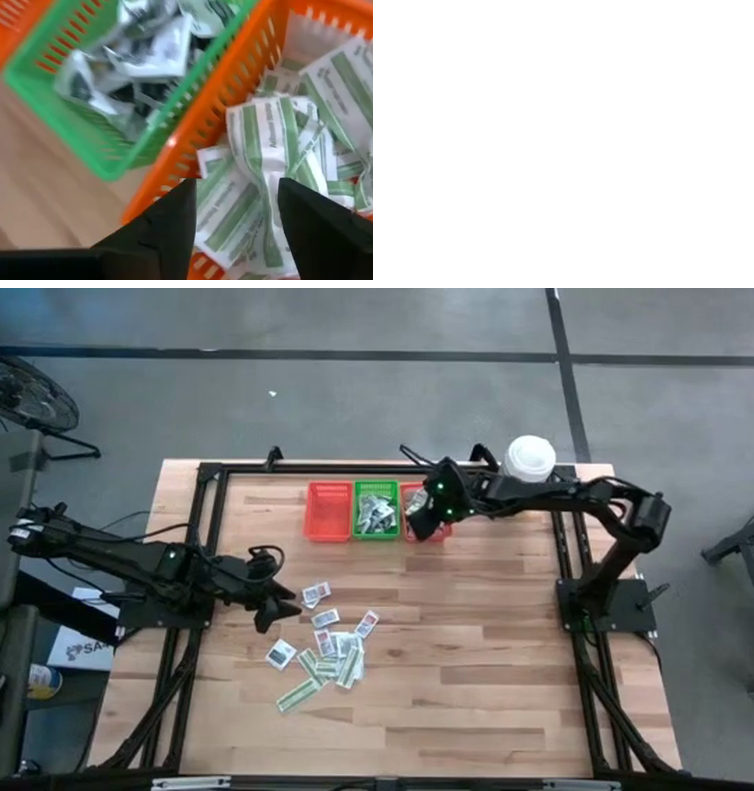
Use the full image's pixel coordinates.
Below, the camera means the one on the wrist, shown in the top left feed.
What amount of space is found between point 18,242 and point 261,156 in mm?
210

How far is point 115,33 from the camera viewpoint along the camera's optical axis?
17.8cm

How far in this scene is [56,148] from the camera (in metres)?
0.23

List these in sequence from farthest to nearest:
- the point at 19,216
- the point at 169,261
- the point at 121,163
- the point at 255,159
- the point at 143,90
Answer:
the point at 19,216, the point at 143,90, the point at 121,163, the point at 255,159, the point at 169,261

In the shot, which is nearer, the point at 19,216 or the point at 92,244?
the point at 92,244

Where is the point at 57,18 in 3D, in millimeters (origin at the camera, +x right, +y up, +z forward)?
(-83, 78, 185)

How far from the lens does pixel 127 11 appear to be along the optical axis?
17.5cm

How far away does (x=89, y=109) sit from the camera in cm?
19.8

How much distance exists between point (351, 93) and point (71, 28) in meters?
0.18

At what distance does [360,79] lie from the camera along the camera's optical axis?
12.6 centimetres

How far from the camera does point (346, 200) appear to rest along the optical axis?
0.377ft

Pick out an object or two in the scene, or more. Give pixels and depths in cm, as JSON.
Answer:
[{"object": "green basket", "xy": [109, 149], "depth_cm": 16.7}]

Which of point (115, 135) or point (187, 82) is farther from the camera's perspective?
point (115, 135)

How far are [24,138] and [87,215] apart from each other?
94 millimetres

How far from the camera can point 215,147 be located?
14.6 cm

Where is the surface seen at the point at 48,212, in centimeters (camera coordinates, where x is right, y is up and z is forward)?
(-10.6, -5.7, 22.4)

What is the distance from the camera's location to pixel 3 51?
213 mm

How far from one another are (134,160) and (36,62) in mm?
106
